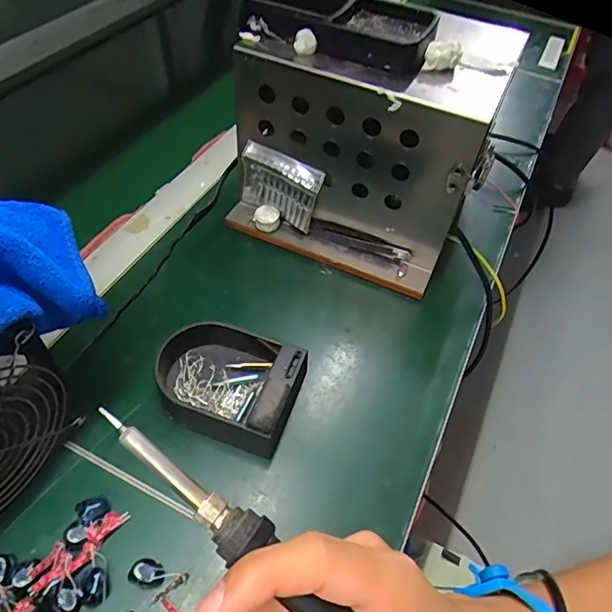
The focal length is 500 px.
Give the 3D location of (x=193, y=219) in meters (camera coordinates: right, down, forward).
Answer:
(-0.108, -0.083, 0.485)

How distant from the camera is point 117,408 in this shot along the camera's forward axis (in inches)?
14.46

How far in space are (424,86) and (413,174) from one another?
6.6 cm

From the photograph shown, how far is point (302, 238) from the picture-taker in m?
0.48

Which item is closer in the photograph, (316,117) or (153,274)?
(316,117)

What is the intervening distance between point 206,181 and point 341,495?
13.49 inches

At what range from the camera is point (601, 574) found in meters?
0.34

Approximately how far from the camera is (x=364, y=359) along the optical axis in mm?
404

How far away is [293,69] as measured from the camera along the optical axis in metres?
0.38

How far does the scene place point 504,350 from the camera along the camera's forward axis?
1.71 meters

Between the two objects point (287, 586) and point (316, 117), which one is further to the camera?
point (316, 117)

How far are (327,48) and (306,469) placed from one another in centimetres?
30.7

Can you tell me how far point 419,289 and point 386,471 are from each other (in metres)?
0.17

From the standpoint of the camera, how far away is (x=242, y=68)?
1.282 feet

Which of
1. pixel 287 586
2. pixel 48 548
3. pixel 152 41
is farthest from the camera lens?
pixel 152 41

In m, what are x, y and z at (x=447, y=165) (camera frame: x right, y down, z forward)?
(0.103, -0.103, 0.368)

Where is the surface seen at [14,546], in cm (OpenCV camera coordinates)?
(-17.6, 14.5, 30.4)

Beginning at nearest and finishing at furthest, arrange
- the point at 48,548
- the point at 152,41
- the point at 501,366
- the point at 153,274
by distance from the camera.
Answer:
the point at 48,548 < the point at 153,274 < the point at 152,41 < the point at 501,366

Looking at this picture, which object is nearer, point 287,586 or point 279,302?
point 287,586

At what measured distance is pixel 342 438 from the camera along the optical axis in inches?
14.34

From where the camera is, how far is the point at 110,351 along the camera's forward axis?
15.68 inches

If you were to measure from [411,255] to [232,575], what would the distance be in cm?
33.6

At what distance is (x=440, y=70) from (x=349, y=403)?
0.26 metres
